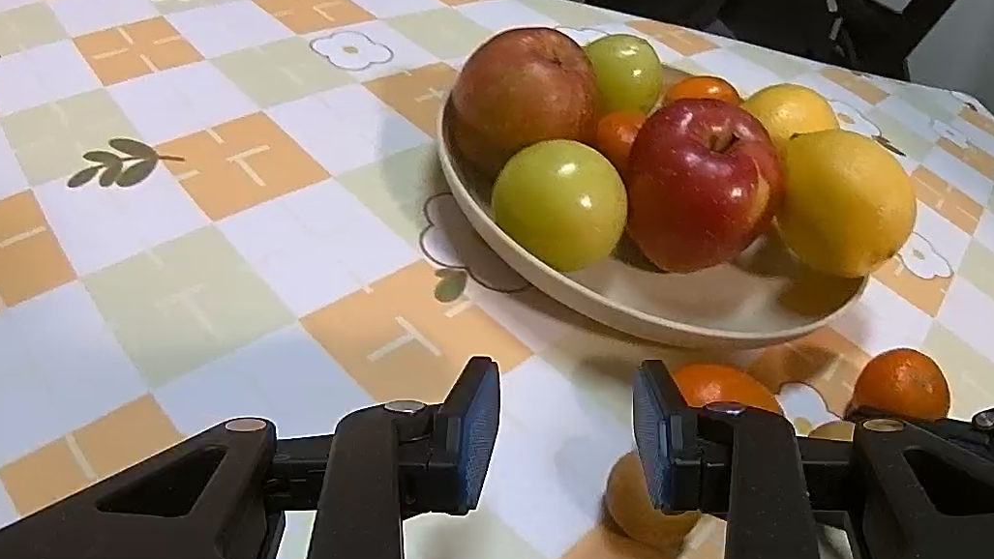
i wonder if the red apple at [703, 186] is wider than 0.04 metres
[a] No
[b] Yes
b

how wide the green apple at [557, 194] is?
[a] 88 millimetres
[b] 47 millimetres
b

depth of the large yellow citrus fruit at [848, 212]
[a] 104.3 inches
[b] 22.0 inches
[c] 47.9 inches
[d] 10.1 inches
d

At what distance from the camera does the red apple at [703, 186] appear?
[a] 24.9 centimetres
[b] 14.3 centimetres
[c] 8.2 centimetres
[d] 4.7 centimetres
a

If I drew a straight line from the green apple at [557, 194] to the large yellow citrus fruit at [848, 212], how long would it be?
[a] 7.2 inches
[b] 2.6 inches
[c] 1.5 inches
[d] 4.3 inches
d

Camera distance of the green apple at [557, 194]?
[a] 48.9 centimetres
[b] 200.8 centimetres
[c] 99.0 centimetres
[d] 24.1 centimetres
d

